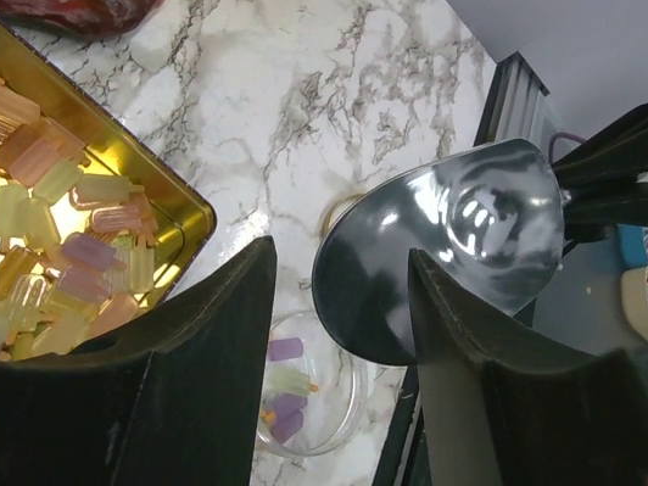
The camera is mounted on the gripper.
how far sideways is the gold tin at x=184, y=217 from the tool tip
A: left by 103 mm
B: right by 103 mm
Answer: A
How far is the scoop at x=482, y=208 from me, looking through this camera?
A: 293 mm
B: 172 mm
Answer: B
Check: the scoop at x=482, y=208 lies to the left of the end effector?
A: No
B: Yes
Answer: A
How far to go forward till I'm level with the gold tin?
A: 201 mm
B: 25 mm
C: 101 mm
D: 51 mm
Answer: C
